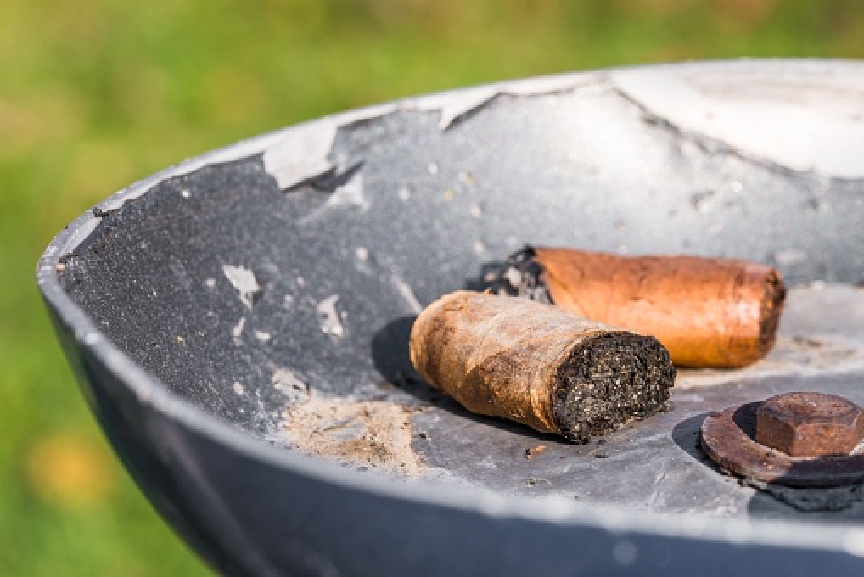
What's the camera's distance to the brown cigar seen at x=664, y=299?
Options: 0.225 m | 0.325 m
0.325 m

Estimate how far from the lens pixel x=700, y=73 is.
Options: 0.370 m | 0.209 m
0.370 m

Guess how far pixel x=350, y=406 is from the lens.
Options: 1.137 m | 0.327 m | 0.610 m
0.327 m

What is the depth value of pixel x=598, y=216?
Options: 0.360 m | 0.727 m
0.360 m

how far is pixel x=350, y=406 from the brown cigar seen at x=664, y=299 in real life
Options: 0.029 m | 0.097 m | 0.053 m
0.053 m

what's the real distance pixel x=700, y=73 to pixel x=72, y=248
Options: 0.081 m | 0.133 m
0.133 m

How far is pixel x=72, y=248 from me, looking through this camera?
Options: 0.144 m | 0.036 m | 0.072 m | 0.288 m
0.288 m

